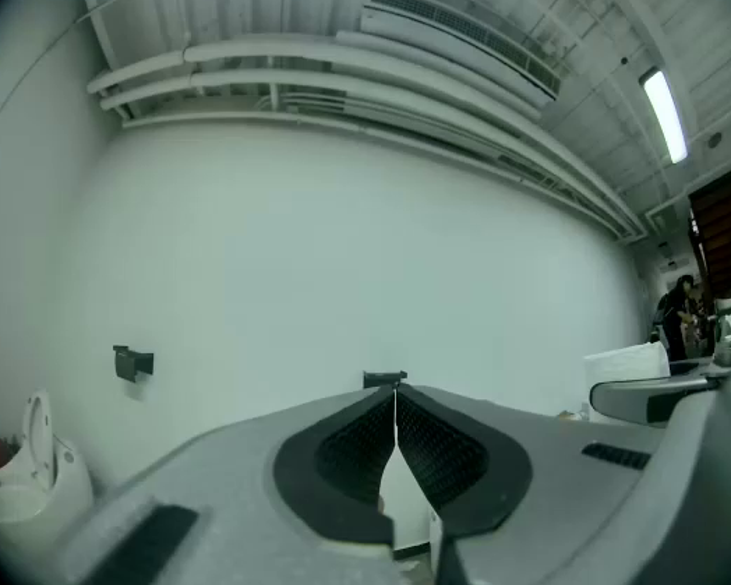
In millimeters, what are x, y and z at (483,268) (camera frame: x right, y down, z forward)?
(695, -136, 1126)

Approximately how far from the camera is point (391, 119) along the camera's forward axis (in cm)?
111.7

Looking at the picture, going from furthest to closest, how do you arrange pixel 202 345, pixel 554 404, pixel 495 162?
pixel 495 162 > pixel 554 404 > pixel 202 345

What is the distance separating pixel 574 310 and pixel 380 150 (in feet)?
6.395

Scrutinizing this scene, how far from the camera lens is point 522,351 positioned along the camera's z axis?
107.2 cm

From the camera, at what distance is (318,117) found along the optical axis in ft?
3.386

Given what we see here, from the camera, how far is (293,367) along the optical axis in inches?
32.83

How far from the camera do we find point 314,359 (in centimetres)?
85.8

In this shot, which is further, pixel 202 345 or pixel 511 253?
pixel 511 253

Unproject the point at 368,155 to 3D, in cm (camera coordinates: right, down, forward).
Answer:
(0.9, -83.5, 114.1)

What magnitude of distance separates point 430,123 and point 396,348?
139.5 cm

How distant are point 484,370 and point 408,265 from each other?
70.1 cm

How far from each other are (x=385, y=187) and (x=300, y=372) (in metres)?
1.035

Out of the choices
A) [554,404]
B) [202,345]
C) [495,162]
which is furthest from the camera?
[495,162]

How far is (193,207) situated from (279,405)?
1.036 metres

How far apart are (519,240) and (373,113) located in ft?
4.375

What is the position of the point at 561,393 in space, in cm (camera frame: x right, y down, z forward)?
(138.4, 75.3, 107.7)

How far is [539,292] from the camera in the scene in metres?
1.199

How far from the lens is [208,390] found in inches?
29.17

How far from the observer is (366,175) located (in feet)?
3.619

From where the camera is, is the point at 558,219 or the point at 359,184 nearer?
the point at 359,184

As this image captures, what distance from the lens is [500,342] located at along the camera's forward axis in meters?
1.049

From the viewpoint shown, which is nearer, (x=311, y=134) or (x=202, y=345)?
(x=202, y=345)
